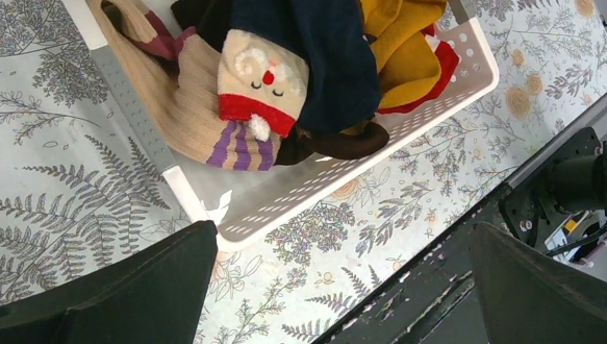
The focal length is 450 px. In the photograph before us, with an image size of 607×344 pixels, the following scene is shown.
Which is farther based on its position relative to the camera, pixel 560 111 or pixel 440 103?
pixel 560 111

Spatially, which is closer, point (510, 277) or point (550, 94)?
point (510, 277)

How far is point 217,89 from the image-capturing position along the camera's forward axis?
300 mm

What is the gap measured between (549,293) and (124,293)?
0.086 meters

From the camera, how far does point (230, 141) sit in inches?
12.51

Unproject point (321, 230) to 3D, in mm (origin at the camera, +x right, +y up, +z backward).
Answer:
(17, -52, -397)

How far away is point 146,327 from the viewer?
0.337 feet

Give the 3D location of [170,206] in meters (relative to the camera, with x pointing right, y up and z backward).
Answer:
(-0.100, -0.027, -0.352)

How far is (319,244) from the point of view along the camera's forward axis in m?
0.394

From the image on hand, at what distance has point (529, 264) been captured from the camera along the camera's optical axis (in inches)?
3.90

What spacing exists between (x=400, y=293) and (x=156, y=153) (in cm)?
26.2

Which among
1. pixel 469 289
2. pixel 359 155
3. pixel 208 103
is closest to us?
pixel 208 103

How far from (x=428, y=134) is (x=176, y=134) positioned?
0.260m

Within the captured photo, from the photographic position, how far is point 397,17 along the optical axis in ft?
1.281

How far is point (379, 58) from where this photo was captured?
0.370 meters

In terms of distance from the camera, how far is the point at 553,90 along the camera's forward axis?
1.763 feet

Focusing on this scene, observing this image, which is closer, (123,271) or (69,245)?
(123,271)

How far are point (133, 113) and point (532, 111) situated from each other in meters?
0.453

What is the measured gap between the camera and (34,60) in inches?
13.03

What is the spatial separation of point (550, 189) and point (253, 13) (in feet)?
1.309

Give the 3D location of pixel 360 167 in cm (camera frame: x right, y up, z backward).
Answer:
(4.2, 0.3, -32.5)

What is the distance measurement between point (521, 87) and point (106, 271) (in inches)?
20.82

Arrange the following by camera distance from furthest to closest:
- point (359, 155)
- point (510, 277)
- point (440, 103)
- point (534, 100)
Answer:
point (534, 100) > point (440, 103) > point (359, 155) > point (510, 277)
